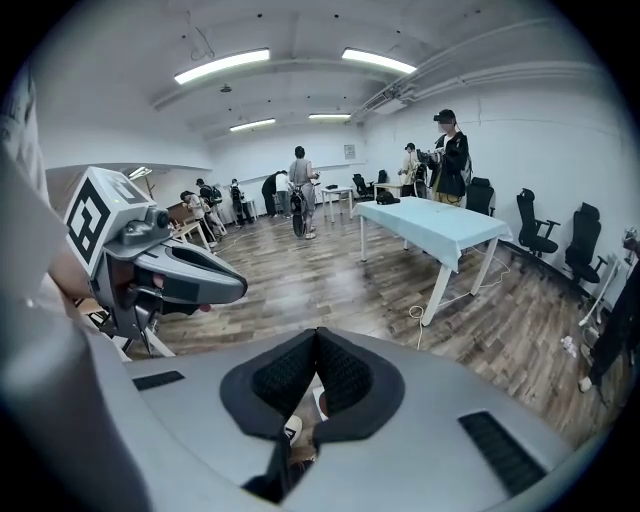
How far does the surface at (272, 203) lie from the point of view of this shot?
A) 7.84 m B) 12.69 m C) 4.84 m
C) 4.84 m
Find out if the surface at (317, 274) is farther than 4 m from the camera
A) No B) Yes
A) No
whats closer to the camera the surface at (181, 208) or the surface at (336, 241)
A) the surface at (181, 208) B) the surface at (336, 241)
B) the surface at (336, 241)
